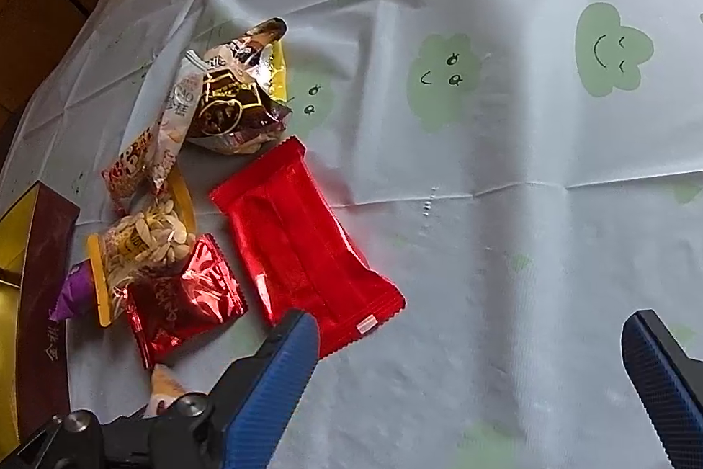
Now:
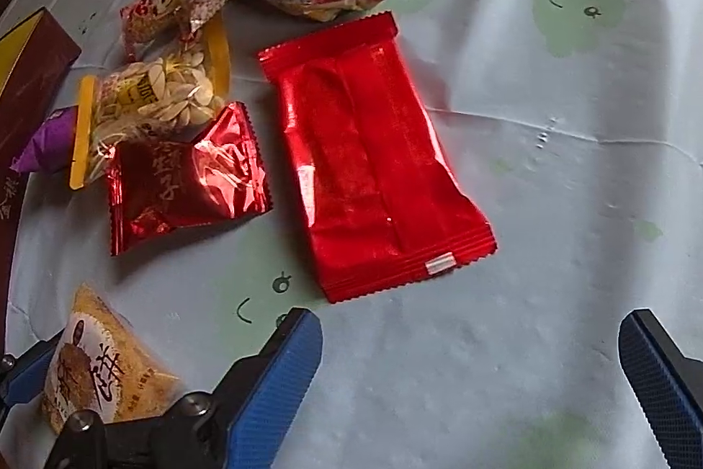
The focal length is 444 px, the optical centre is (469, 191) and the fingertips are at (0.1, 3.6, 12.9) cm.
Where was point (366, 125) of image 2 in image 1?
[293, 235]
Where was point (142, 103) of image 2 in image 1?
[137, 251]
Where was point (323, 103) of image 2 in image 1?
[261, 224]
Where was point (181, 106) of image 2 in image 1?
[166, 247]
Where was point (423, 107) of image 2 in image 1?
[332, 209]
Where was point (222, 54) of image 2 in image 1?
[185, 199]
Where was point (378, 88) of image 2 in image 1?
[296, 203]
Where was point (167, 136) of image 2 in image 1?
[162, 272]
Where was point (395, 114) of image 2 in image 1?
[310, 222]
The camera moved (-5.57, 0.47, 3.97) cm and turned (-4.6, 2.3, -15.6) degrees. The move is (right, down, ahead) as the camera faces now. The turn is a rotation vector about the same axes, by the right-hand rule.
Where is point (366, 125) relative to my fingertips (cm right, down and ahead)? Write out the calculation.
Match in image 1: (293, 235)
Lens distortion: too large to triangulate
Depth by eye ≈ 16.1 cm
Right of the camera = (x − centre x) × depth / focal length = (366 − 469) × 16.1 / 444 = -3.7 cm
Down from the camera = (y − centre y) × depth / focal length = (125 − 191) × 16.1 / 444 = -2.4 cm
From the fingertips = (right, down, depth) − fingertips = (-3.7, -2.4, 16.1) − (0.1, 3.6, 12.9) = (-3.8, -6.0, 3.2) cm
Would closing now pinch that exact spot? no
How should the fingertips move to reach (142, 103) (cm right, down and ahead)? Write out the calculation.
Match in image 1: (137, 251)
Lens distortion: too large to triangulate
Depth by eye ≈ 16.3 cm
Right of the camera ≈ -15.3 cm
Down from the camera ≈ -4.1 cm
From the fingertips = (right, down, depth) − fingertips = (-15.3, -4.1, 16.3) − (0.1, 3.6, 12.9) = (-15.4, -7.7, 3.4) cm
Would closing now pinch that exact spot? no
